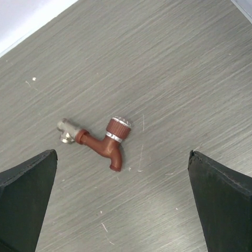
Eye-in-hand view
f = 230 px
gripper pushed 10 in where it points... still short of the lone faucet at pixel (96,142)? no
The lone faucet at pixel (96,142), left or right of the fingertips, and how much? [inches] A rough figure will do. Roughly 2 in left.
